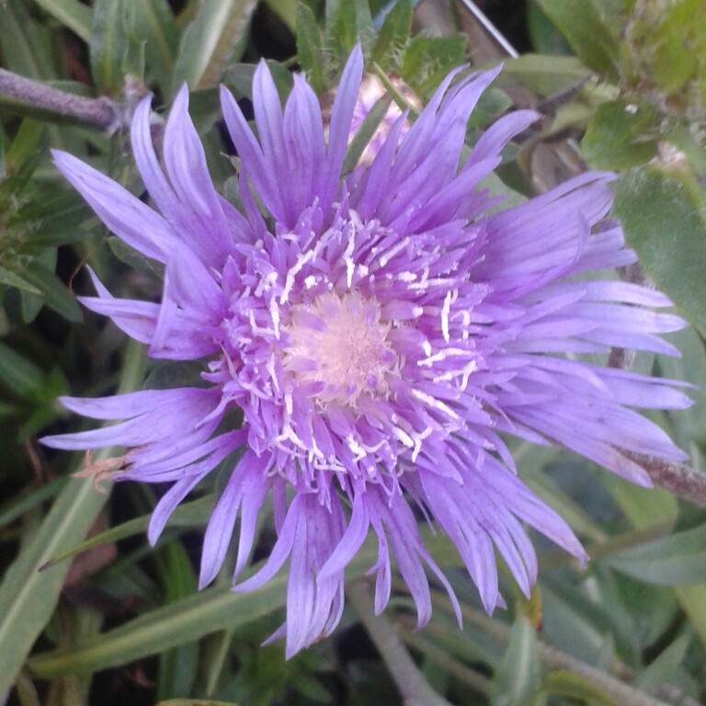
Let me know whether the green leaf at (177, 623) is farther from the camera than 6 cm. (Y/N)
Y
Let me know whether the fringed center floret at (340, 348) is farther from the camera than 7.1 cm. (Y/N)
Y
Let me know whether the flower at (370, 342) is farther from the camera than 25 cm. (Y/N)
N
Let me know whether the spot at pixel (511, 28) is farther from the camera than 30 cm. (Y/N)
N
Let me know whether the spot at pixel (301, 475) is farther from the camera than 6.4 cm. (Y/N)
Y
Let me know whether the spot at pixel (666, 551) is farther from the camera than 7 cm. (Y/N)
Y
